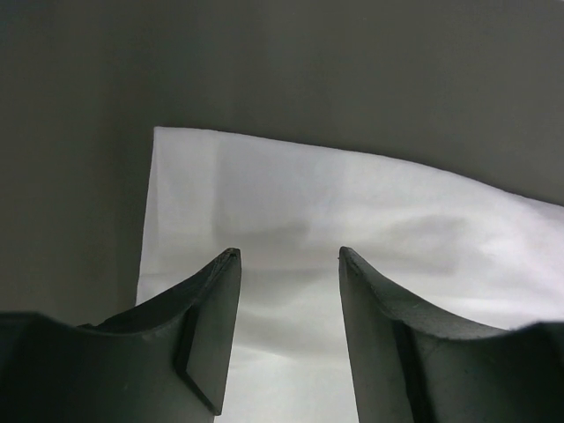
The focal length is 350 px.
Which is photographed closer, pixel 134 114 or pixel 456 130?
pixel 134 114

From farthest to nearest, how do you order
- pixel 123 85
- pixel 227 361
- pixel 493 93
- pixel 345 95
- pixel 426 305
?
pixel 493 93
pixel 345 95
pixel 123 85
pixel 227 361
pixel 426 305

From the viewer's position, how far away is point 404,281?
0.628ft

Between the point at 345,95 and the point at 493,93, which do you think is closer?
the point at 345,95

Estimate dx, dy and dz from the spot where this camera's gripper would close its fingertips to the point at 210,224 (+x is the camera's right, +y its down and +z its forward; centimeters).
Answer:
(-3.7, -1.3, 1.3)

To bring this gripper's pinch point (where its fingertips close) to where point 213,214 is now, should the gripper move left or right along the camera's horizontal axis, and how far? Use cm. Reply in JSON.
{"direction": "left", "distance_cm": 3.5}

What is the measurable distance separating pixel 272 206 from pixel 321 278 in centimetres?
4.6

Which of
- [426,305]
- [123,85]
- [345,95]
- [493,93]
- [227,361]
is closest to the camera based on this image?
[426,305]

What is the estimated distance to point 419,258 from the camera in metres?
0.19

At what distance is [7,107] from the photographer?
0.461 ft

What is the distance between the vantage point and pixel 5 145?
14.2 centimetres

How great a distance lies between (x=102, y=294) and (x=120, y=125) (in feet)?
0.26

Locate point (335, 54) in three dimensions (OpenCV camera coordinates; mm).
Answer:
(24, -79, 170)

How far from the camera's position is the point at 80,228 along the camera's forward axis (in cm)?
15.3

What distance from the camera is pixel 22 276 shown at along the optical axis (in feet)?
0.49

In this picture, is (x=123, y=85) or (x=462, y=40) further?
(x=462, y=40)

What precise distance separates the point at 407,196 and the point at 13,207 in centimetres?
18.5

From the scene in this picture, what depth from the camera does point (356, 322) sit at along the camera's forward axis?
11.1 centimetres

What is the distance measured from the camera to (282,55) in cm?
16.4

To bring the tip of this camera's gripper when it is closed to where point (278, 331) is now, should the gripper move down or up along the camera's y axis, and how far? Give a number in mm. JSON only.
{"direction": "down", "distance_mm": 43}

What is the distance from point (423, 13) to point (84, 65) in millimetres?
167

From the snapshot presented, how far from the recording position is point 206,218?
16.2 centimetres

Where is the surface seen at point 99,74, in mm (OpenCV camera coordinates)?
(-81, -59, 147)

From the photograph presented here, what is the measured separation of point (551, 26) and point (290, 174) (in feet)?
0.59

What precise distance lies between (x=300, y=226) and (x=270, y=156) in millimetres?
37

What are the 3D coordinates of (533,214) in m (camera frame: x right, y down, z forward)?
(0.149, 0.002, 0.205)

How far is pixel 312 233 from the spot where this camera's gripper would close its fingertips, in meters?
0.03
